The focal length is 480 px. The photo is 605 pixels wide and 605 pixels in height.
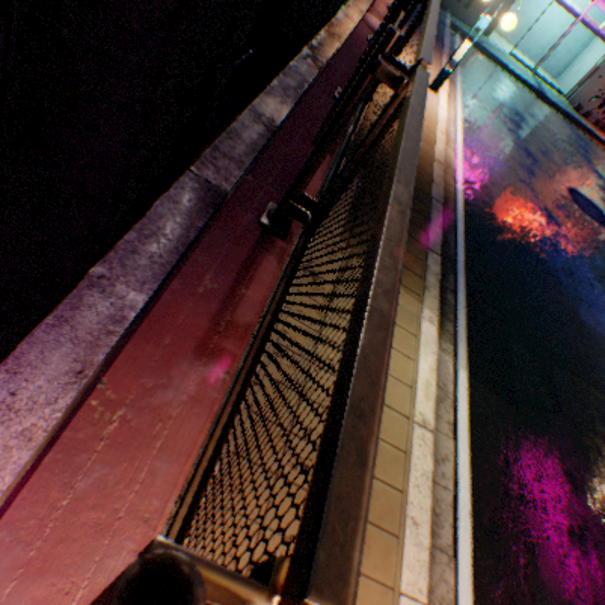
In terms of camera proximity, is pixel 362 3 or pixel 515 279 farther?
pixel 362 3

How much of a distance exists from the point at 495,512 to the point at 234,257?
3361mm

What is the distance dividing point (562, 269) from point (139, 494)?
29.1 ft

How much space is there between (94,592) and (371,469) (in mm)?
1270

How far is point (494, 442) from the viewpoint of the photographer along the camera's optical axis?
483 cm

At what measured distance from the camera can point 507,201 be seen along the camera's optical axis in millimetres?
9496

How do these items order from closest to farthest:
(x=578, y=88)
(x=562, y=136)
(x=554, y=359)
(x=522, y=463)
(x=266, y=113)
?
1. (x=522, y=463)
2. (x=266, y=113)
3. (x=554, y=359)
4. (x=562, y=136)
5. (x=578, y=88)

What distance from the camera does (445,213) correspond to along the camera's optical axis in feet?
25.0

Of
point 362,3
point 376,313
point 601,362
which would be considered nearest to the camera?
point 376,313

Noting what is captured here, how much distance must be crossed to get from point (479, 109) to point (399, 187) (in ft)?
43.1

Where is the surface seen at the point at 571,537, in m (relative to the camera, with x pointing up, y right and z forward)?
(-2.26, 2.57, 4.54)

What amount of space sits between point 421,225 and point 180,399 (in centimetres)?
513

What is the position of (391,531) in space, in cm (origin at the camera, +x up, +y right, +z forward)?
(-162, 63, 336)

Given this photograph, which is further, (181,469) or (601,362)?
(601,362)

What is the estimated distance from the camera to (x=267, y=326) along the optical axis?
2.38 meters

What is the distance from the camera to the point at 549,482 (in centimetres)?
489

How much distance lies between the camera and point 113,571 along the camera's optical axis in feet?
5.15

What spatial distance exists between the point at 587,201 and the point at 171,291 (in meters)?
13.4

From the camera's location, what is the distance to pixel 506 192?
32.1 ft

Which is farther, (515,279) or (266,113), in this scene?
(515,279)

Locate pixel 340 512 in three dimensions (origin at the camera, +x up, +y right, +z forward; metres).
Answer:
(-0.29, 0.05, 0.66)

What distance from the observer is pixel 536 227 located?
9.43 m

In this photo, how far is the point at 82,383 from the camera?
2.69 meters
